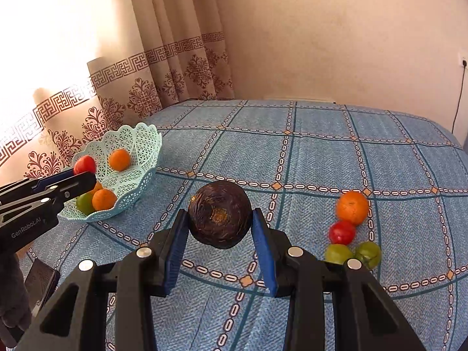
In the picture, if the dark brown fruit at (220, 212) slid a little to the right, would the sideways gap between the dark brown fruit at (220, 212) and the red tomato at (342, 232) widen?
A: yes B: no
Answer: B
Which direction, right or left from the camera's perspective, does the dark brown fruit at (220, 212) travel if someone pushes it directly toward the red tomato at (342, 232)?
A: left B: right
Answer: B
